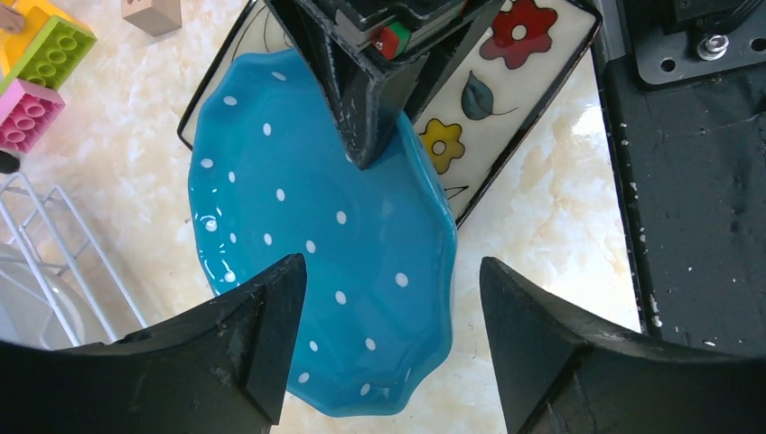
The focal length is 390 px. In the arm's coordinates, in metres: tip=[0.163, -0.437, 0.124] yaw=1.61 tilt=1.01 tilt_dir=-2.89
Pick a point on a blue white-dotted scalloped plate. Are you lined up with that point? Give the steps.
Blue white-dotted scalloped plate: at (283, 198)
Going straight down, the gripper lands at: (442, 264)
Offset right in the image ≈ -0.086 m
Offset up in the image ≈ 0.039 m
Image right, in the arm's axes = (cos(yaw), sin(yaw)) = (cos(1.61), sin(1.61)) = (-0.039, 0.999)
Image up, in the arm's axes = (-sin(yaw), cos(yaw)) = (-0.999, -0.039)
Move = offset right * image right + offset up * image up = -0.086 * (-0.039, 0.999) + 0.039 * (-0.999, -0.039) = (-0.036, -0.087) m
Goal = tip + move = (0.163, -0.437) + (-0.036, -0.087) = (0.127, -0.524) m
Length of the move = sqrt((-0.036)^2 + (-0.087)^2) = 0.094 m
Lined up (within 0.02 m)? 0.094 >= 0.02, so no
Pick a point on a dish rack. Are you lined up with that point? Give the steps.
Dish rack: at (43, 243)
Going straight down, the gripper lands at: (442, 264)
Offset right in the image ≈ -0.365 m
Offset up in the image ≈ 0.015 m
Image right, in the arm's axes = (cos(yaw), sin(yaw)) = (cos(1.61), sin(1.61)) = (-0.039, 0.999)
Image up, in the arm's axes = (-sin(yaw), cos(yaw)) = (-0.999, -0.039)
Move = offset right * image right + offset up * image up = -0.365 * (-0.039, 0.999) + 0.015 * (-0.999, -0.039) = (-0.001, -0.365) m
Goal = tip + move = (0.163, -0.437) + (-0.001, -0.365) = (0.162, -0.802) m
Length of the move = sqrt((-0.001)^2 + (-0.365)^2) = 0.365 m
Lined up (within 0.02 m)? 0.365 >= 0.02, so no
